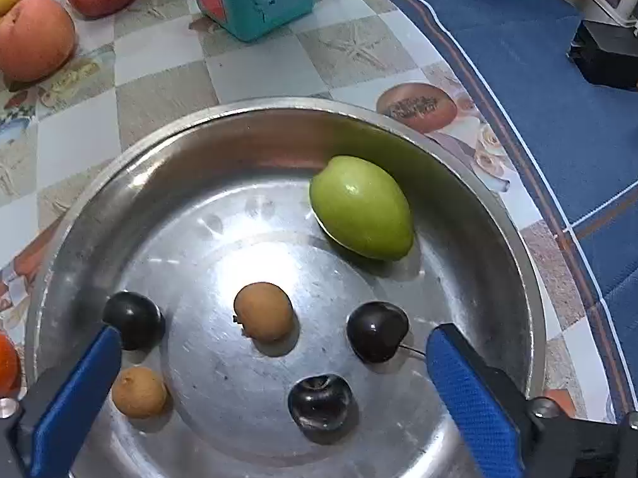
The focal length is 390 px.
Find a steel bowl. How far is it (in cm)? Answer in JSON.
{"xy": [494, 227], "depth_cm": 15.2}
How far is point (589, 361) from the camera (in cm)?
14.5
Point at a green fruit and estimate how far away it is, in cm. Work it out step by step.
Pixel: (361, 207)
Edge pixels: (322, 169), (407, 254)
Size in the image = sqrt((407 - 322)^2 + (254 - 169)^2) = 120 px
True size ≈ 5.3 cm
Depth = focal length * true size / size in the image = 390 * 5.3 / 120 = 17.2 cm
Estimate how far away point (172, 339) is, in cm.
17.8
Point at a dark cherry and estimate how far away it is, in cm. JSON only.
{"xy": [322, 407], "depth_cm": 14.0}
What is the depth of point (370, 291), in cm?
17.8
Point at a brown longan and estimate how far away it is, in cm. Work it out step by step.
Pixel: (264, 311)
Edge pixels: (238, 322), (292, 304)
Size in the image = sqrt((292 - 238)^2 + (322 - 304)^2) = 57 px
True size ≈ 2.5 cm
Depth = focal length * true size / size in the image = 390 * 2.5 / 57 = 17.1 cm
